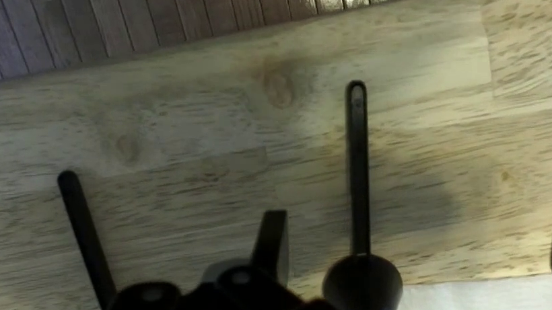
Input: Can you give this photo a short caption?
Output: Dark utensils over a wooden surface
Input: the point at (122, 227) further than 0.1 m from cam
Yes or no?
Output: Yes.
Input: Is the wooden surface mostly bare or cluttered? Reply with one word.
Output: Bare
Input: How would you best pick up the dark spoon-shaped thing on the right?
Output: Grip it around the middle of its long, thin handle and lift it gently so that the round end stays level.
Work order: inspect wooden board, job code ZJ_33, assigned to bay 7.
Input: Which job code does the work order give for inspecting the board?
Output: The job code given is ZJ_33.
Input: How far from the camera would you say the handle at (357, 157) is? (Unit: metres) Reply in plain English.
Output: About 0.209 m from the camera.
